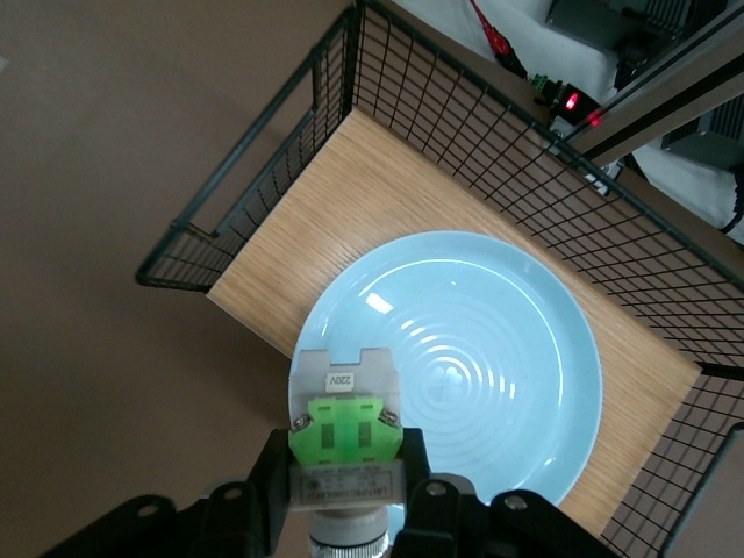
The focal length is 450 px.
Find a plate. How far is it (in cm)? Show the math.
Location: (488, 373)
Edge pixels: (345, 270), (594, 438)
Size in the image = sqrt((594 - 345)^2 + (438 - 270)^2) = 300 px
Actual size ≈ 17.9 cm
Distance from the camera = focal length * actual size / size in the image = 450 * 17.9 / 300 = 26.8 cm
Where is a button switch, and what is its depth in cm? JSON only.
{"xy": [347, 436], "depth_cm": 14.5}
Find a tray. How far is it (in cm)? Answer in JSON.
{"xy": [337, 209], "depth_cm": 28.2}
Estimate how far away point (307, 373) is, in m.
0.154
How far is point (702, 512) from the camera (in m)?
0.459
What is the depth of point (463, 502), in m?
0.118
